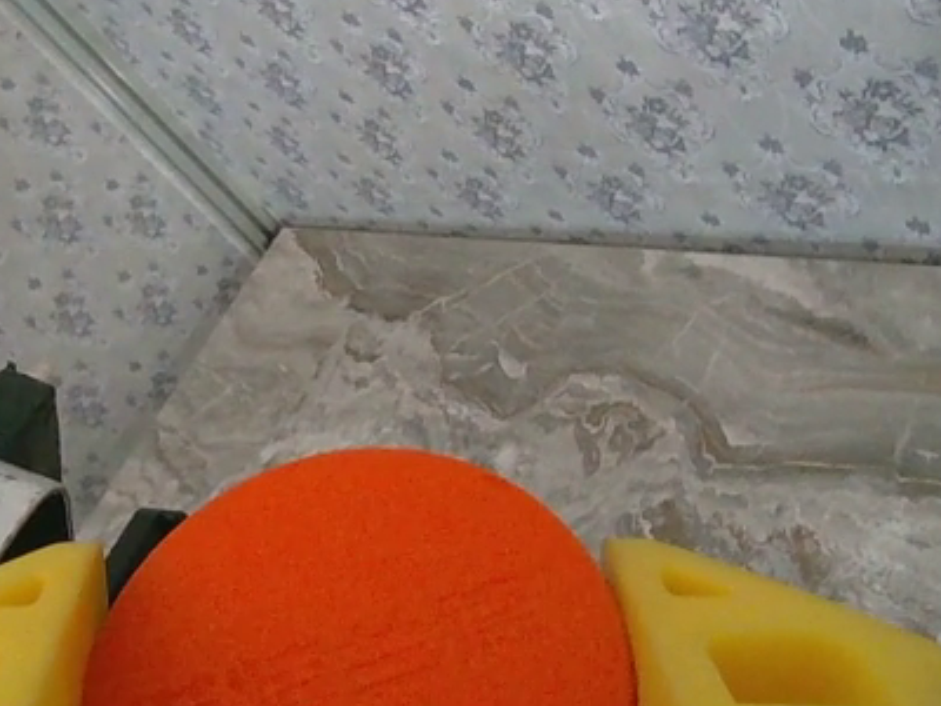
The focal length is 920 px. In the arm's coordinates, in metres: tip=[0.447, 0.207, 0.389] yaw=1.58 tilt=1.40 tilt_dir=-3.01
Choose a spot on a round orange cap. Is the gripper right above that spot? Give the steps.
Round orange cap: at (349, 624)
Where the gripper would land: (349, 596)
Offset right in the image ~ 0.004 m
Offset up in the image ~ -0.008 m
Image right, in the arm's axes = (cos(yaw), sin(yaw)) = (cos(1.58), sin(1.58)) = (-0.009, 1.000)
Image up, in the arm's axes = (-sin(yaw), cos(yaw)) = (-1.000, -0.009)
Move = offset right * image right + offset up * image up = 0.004 * (-0.009, 1.000) + (-0.008) * (-1.000, -0.009) = (0.008, 0.004) m
New position = tip + move = (0.447, 0.207) + (0.008, 0.004) = (0.455, 0.211) m
Length of the move = sqrt(0.008**2 + 0.004**2) = 0.009 m
Lined up (within 0.02 m)? 0.009 < 0.02, so yes
